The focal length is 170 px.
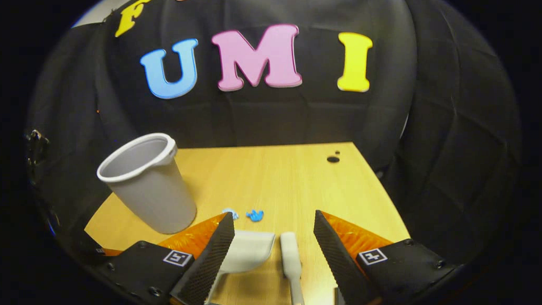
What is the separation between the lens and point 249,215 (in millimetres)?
422

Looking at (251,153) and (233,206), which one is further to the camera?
(251,153)

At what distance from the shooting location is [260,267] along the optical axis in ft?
0.941

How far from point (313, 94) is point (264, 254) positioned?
2.111 ft

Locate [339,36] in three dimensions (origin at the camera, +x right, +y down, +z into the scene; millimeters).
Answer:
(272, -514, 464)

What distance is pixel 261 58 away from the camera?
54.0 cm

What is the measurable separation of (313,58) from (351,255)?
67.7 cm

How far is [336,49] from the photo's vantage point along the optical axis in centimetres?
50.6

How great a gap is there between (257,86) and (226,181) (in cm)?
42.5

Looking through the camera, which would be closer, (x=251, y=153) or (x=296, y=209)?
(x=296, y=209)

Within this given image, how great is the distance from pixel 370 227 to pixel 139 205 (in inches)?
21.94

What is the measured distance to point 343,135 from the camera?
74.2 cm

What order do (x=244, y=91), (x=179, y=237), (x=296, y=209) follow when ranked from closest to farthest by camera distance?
(x=179, y=237) < (x=296, y=209) < (x=244, y=91)

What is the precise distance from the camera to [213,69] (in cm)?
56.3

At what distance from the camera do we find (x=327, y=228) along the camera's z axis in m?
0.110

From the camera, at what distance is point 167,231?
1.115ft

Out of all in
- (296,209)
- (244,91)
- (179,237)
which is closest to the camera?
(179,237)

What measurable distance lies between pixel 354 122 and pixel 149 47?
1052 millimetres

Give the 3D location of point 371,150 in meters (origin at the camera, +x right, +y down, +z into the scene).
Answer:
(0.548, -0.007, 0.800)

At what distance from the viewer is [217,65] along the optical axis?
0.555 metres

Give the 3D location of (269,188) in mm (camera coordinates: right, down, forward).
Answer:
(-4, 136, 540)

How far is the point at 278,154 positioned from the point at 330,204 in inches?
14.26
